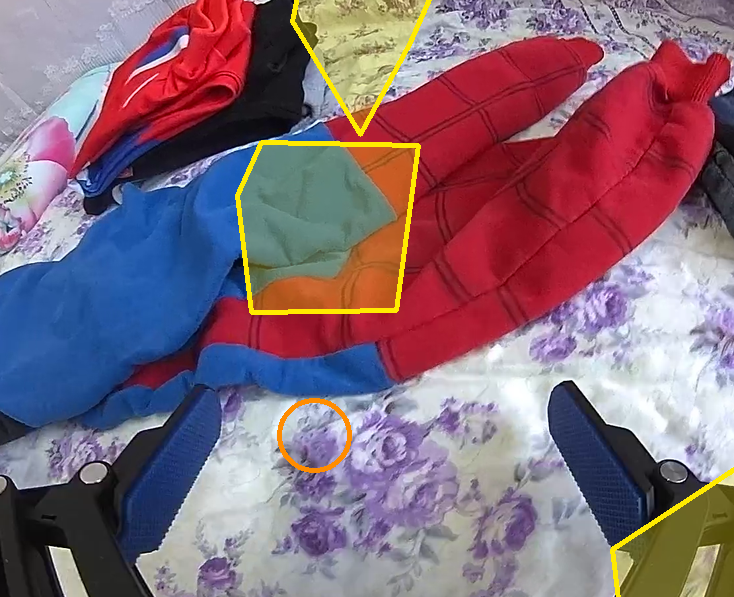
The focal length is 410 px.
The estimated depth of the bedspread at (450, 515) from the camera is 11.0 centimetres.
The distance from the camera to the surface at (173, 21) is 32.5 centimetres.
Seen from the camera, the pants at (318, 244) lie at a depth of 19.7 centimetres.
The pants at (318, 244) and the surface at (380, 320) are 6.0 centimetres apart.
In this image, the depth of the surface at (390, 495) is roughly 12.1 centimetres.
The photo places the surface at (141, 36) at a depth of 58.6 centimetres.
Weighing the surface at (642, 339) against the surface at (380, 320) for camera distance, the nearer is the surface at (642, 339).
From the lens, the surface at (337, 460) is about 13.5 centimetres away.
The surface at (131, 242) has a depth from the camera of 23.5 centimetres.
